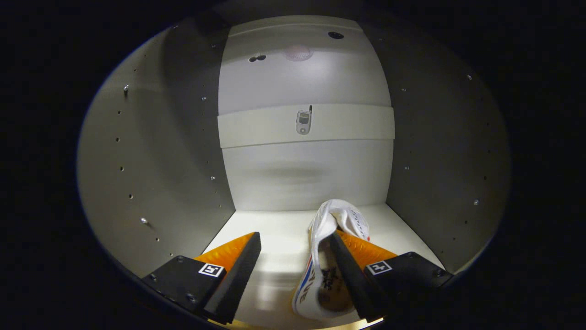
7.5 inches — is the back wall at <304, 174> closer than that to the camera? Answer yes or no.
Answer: No
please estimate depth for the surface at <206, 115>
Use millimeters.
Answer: ~214 millimeters
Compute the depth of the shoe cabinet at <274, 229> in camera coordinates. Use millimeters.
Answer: ~236 millimeters
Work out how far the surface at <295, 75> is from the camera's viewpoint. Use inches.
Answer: ~8.6 inches
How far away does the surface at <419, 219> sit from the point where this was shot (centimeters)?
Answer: ~15.9 centimeters
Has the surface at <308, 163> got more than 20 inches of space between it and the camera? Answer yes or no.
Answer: No
